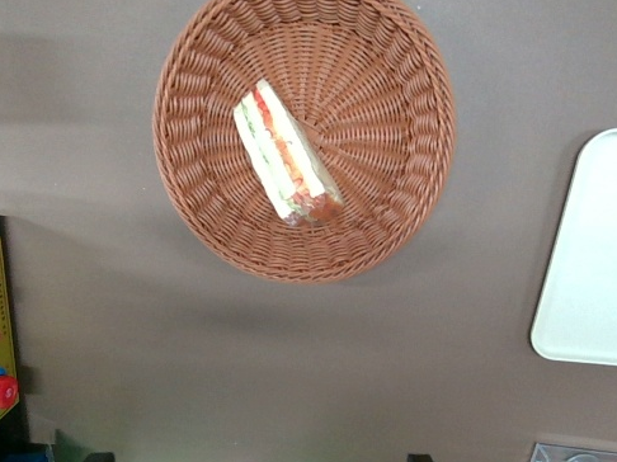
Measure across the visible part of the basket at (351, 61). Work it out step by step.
True span ≈ 29.1 cm
Opposite edges: (155, 137), (453, 137)
Apparent span = 453 - 155 = 298 px
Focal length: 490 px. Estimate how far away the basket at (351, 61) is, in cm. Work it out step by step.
Depth = focal length · true span / apparent span = 490 · 29.1 / 298 = 47.8 cm
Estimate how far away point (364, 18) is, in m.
0.455
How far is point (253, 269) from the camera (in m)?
0.530
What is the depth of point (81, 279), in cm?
60.9
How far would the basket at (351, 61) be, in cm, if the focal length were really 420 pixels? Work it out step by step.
Depth = focal length · true span / apparent span = 420 · 29.1 / 298 = 41.0 cm
